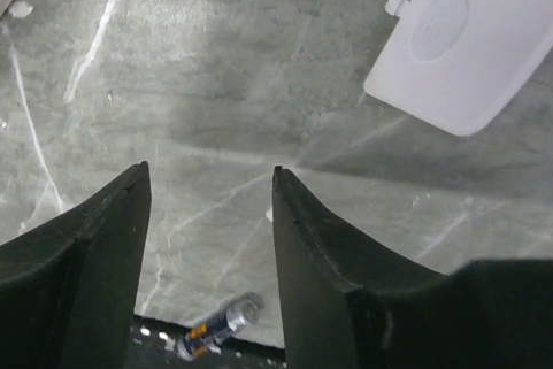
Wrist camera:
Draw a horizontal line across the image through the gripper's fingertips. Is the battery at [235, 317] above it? No.
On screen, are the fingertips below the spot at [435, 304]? No.
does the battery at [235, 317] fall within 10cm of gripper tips Yes.
